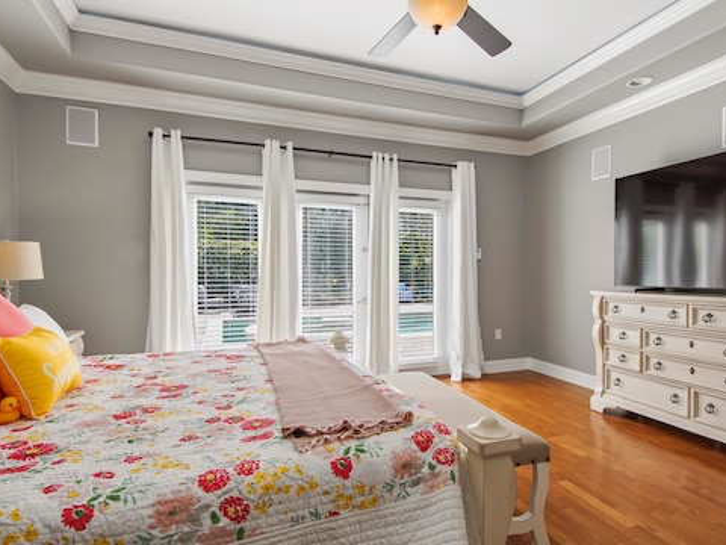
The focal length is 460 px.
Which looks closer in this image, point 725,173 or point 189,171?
point 725,173

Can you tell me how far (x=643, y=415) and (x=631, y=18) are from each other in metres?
2.73

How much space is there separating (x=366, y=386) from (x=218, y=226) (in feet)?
8.86

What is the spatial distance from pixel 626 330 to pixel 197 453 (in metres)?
3.08

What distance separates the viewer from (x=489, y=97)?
420 cm

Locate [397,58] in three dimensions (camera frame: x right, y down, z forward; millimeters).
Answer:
(275, -1685, 3609)

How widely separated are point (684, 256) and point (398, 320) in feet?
8.17

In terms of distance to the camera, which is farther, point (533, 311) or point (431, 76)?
point (533, 311)

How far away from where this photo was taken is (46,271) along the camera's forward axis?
3666 millimetres

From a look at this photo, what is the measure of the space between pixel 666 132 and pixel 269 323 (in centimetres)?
357

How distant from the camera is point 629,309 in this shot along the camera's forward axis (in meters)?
3.20

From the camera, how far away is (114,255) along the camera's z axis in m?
3.80

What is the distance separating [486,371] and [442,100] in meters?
2.76

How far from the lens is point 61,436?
56.3 inches

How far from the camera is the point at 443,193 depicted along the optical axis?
4.69m

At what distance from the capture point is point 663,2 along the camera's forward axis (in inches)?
107

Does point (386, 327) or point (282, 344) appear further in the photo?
point (386, 327)

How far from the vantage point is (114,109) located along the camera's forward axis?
377 cm

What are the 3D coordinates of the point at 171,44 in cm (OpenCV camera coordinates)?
(-135, -162, 337)

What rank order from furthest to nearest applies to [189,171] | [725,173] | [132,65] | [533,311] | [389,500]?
[533,311], [189,171], [132,65], [725,173], [389,500]

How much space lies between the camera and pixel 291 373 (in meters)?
2.12

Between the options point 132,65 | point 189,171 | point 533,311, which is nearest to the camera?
point 132,65

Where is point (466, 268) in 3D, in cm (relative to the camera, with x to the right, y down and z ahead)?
(106, -4, 462)
